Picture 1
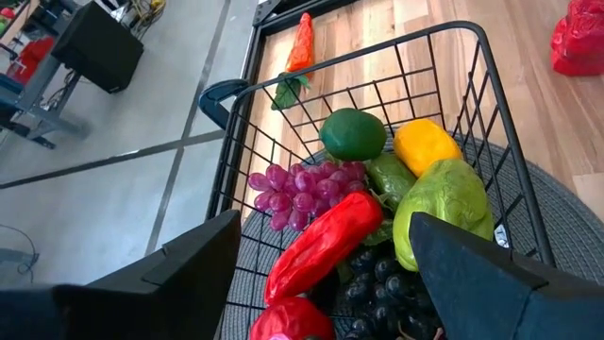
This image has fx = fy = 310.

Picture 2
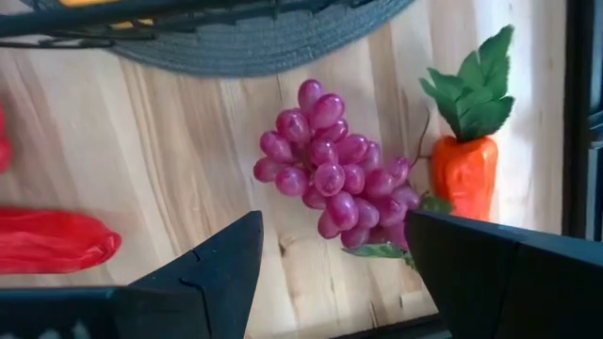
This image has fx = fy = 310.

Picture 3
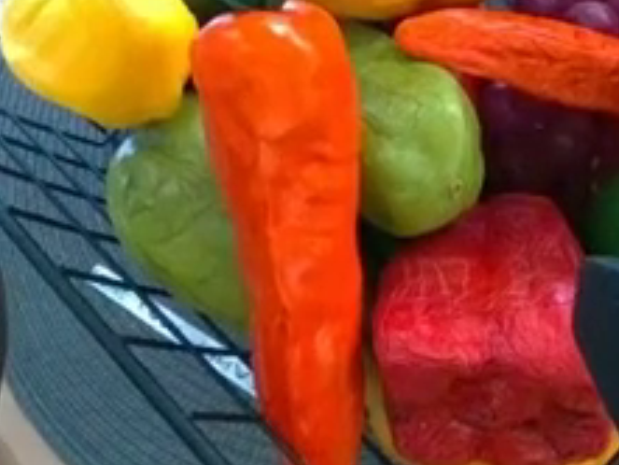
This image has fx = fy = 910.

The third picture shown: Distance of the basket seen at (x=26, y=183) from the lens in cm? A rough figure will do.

41 cm.

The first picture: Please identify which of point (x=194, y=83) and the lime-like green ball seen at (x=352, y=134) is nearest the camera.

The lime-like green ball seen at (x=352, y=134).

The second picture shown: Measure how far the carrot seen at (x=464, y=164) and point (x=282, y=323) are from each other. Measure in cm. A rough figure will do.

19 cm.

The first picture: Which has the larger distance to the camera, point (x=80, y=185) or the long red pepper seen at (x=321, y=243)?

Point (x=80, y=185).

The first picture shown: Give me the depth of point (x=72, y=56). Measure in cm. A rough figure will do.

256 cm.

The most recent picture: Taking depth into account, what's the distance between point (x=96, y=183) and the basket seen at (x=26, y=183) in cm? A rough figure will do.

4 cm.

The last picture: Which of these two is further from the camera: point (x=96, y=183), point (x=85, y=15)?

Point (x=96, y=183).

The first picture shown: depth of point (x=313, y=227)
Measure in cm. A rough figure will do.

25 cm.

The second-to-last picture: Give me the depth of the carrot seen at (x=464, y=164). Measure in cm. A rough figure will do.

19 cm.

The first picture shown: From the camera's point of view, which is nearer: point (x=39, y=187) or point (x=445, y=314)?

Point (x=445, y=314).

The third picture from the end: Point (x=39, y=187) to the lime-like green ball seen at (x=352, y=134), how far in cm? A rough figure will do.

353 cm.

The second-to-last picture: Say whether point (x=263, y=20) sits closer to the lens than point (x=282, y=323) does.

Yes.

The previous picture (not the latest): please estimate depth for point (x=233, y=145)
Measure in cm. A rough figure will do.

22 cm.

